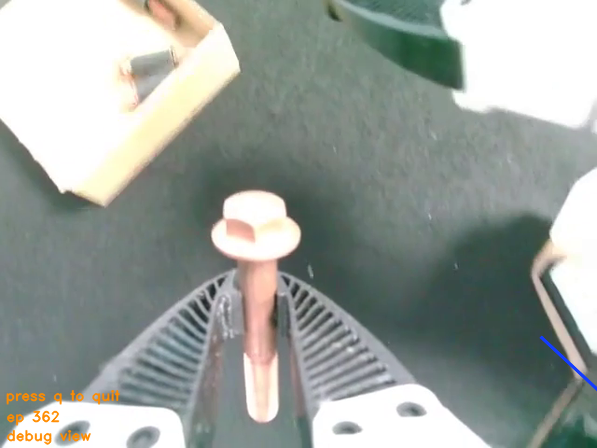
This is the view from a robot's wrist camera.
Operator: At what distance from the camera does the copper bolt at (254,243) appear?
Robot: 10.6 cm
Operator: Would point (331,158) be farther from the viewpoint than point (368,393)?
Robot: yes
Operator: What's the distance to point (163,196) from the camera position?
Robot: 33.2 cm
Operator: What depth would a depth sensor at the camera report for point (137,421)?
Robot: 7.1 cm
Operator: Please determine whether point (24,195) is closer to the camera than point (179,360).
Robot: no
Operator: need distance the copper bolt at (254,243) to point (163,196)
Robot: 24.6 cm
